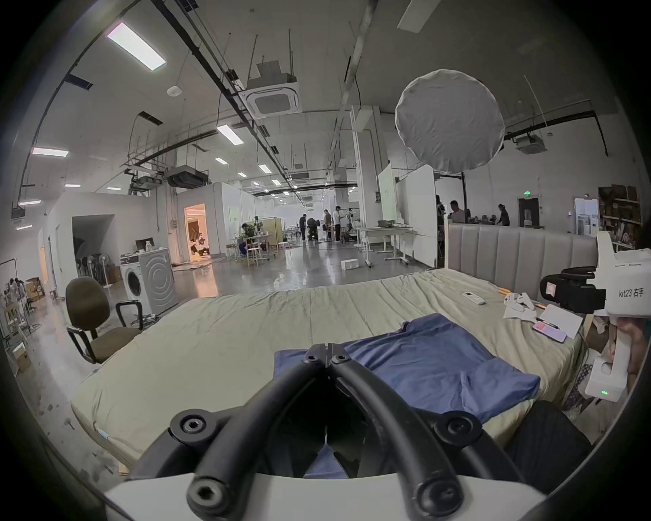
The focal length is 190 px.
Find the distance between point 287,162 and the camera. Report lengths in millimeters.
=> roughly 8065 millimeters
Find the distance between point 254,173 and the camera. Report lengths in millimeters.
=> roughly 7450 millimeters
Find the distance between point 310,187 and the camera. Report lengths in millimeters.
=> roughly 7804 millimeters
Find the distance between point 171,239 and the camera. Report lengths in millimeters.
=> roughly 5887 millimeters
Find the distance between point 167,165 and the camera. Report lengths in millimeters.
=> roughly 5132 millimeters
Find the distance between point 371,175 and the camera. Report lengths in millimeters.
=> roughly 5962 millimeters
